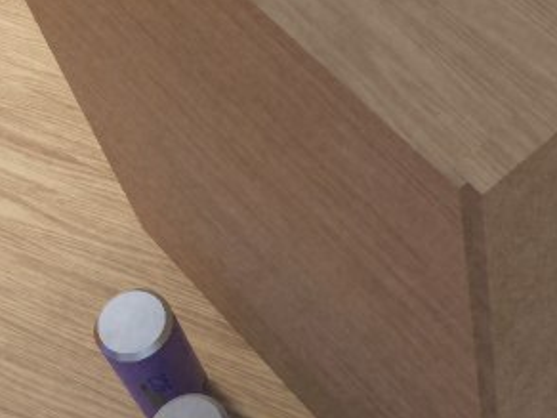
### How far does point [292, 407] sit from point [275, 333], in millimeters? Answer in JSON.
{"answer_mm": 131}

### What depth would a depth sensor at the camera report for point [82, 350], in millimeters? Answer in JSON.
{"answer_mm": 1053}

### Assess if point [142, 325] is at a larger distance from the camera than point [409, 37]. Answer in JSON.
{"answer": true}

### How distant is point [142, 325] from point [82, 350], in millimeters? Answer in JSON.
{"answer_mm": 164}

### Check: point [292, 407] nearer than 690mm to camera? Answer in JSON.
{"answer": false}

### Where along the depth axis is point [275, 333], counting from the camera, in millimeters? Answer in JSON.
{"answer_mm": 888}

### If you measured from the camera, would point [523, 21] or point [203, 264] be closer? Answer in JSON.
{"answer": "point [523, 21]"}

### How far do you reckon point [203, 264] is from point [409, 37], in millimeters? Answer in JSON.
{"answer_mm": 532}

